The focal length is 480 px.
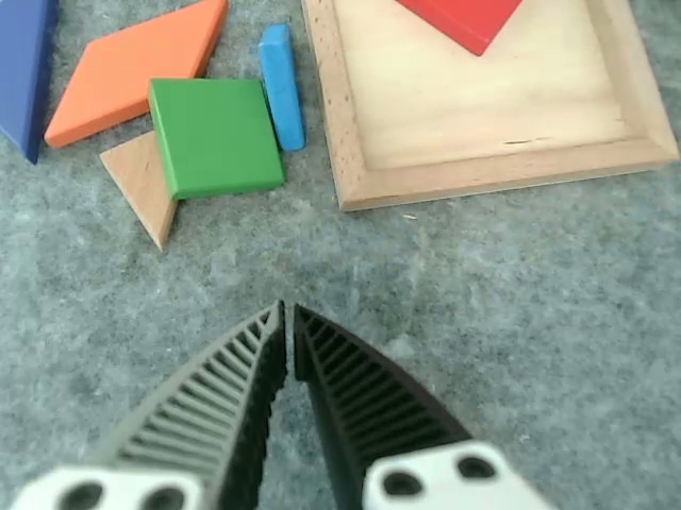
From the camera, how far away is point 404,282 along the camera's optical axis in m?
0.16

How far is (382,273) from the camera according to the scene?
0.16 m

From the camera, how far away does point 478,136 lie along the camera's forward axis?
6.65 inches

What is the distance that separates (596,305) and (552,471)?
0.182ft

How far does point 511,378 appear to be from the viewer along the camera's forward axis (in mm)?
156

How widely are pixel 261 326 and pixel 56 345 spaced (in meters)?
0.07

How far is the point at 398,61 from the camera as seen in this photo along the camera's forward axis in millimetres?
171

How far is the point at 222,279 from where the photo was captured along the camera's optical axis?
5.98 inches

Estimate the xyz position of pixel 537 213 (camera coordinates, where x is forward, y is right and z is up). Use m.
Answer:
(0.165, 0.071, 0.012)

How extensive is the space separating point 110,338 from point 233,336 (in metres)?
0.06

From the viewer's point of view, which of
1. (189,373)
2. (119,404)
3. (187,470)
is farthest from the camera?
(119,404)

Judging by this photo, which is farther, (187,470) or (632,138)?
(632,138)

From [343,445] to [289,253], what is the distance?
7.9cm

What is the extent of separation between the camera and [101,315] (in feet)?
0.48

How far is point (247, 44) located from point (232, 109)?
0.110ft

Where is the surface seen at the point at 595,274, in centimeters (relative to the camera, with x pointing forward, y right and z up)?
(16.4, 9.0, -0.8)

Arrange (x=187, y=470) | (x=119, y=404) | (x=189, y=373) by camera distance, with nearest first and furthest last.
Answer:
(x=187, y=470) → (x=189, y=373) → (x=119, y=404)

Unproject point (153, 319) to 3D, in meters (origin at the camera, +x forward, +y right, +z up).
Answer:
(0.148, -0.053, -0.021)

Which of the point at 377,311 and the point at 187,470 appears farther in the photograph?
the point at 377,311

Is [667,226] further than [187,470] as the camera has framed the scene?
Yes

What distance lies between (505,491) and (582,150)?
13.4 cm

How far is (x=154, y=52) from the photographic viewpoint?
0.527ft

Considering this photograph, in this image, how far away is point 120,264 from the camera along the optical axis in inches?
5.89
